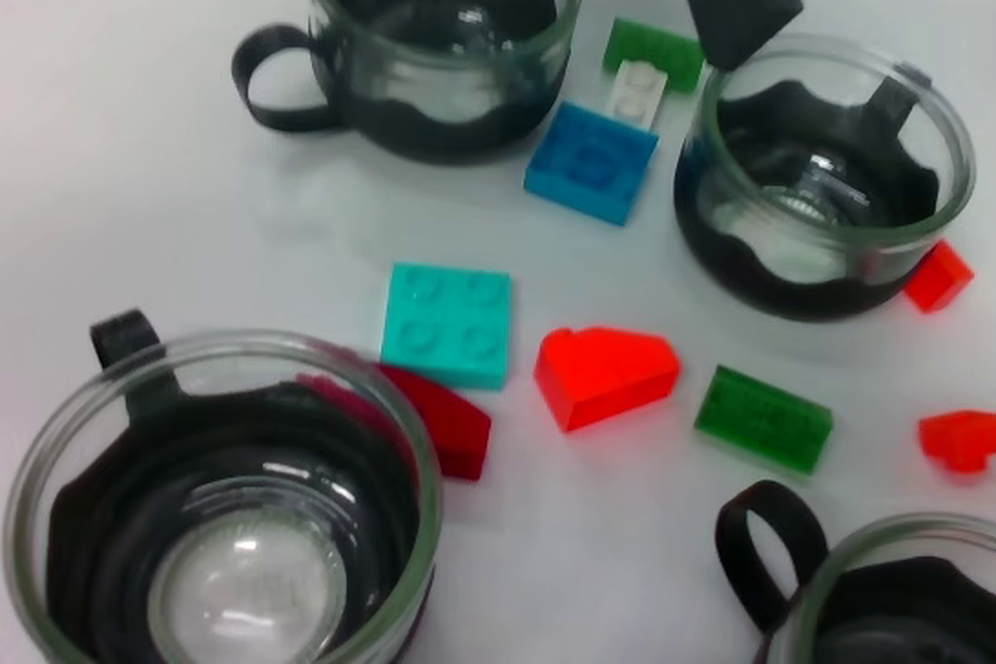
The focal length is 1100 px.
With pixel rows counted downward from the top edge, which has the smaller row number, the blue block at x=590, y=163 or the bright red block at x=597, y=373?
The blue block
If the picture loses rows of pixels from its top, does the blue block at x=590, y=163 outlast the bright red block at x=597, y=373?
No
